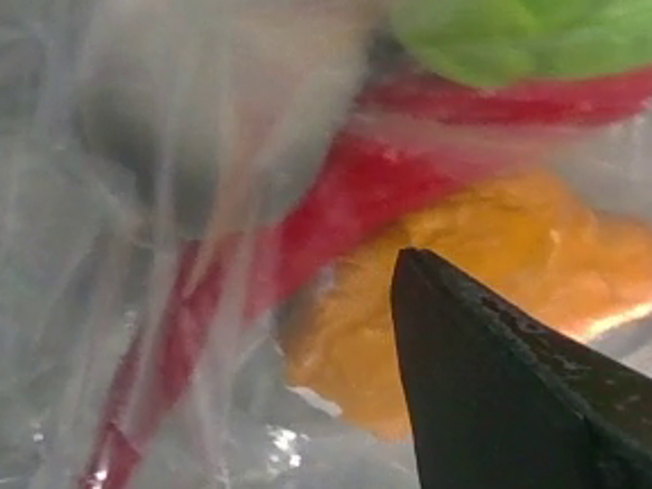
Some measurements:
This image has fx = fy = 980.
Q: Estimate the extra distance from the camera to the surface at x=132, y=404 compared with the surface at x=528, y=109. Reply in plain English.
A: Approximately 3.4 cm.
Q: I need to know which of the surface at x=630, y=132 and the surface at x=415, y=53 is farther from the camera. Reply in plain English.
A: The surface at x=630, y=132 is the farther one.
Q: depth of the surface at x=340, y=84
Reply in plain English.
A: I'd estimate 17.9 cm.
Q: depth of the surface at x=96, y=19
Reply in plain English.
A: Maybe 17.1 cm.
Q: From this vantage point, how far off is the surface at x=333, y=333? Reply in plain English.
A: The camera is 20.3 cm from the surface at x=333, y=333.
